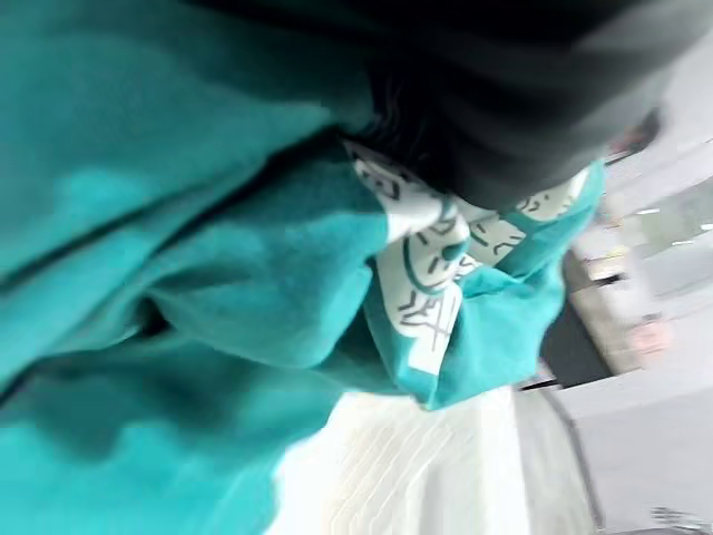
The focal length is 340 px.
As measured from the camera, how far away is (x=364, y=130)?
0.217 ft

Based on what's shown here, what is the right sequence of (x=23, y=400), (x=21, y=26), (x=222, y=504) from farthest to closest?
1. (x=222, y=504)
2. (x=23, y=400)
3. (x=21, y=26)

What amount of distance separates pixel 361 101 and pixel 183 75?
0.030 m

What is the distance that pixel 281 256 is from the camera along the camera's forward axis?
60 millimetres

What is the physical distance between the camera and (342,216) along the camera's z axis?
0.060 meters

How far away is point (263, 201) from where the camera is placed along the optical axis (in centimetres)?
6.1

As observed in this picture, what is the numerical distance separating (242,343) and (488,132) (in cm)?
6.1

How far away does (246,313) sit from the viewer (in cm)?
6.1

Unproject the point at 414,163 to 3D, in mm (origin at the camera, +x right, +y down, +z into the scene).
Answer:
(11, -25, 74)

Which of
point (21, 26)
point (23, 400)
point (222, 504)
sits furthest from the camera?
point (222, 504)

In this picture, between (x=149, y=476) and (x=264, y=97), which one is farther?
(x=149, y=476)

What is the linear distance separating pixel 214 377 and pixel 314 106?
7.3 cm

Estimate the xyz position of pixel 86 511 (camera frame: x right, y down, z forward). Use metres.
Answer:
(-0.066, 0.055, 0.079)

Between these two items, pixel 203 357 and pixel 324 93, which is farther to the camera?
pixel 203 357

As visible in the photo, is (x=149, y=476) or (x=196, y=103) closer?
(x=196, y=103)

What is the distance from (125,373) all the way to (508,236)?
0.117 meters

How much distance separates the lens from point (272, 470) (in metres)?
0.133

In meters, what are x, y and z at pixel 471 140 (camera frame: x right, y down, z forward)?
(0.021, -0.027, 0.067)

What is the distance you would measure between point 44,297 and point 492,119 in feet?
0.260

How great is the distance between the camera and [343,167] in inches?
2.47

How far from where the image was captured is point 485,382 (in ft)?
0.352

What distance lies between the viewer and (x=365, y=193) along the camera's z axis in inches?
2.44
